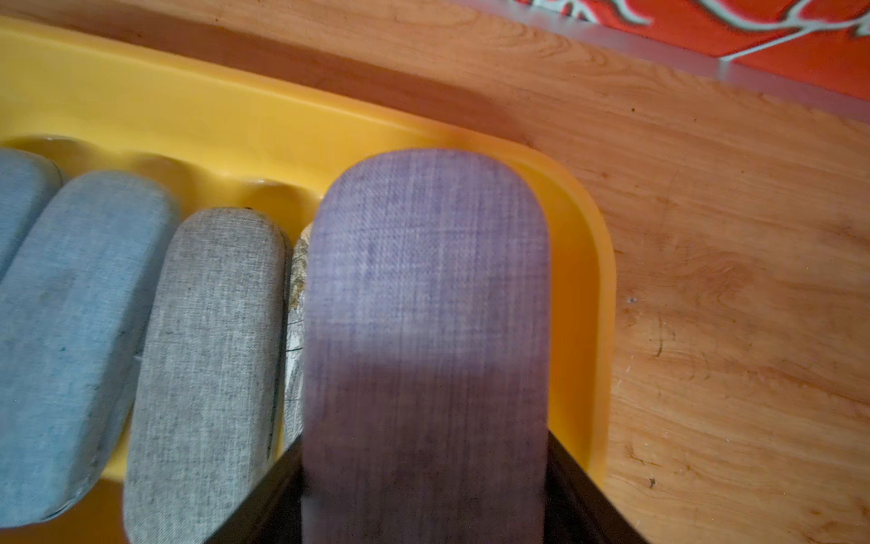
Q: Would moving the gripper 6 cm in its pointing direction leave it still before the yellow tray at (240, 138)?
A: yes
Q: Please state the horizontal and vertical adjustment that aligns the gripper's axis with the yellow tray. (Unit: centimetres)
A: Needs 10.3 cm left and 7.2 cm up to point at the yellow tray.
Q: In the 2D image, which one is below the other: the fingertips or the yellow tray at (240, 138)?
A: The fingertips appear below the yellow tray at (240, 138) in the 2D image.
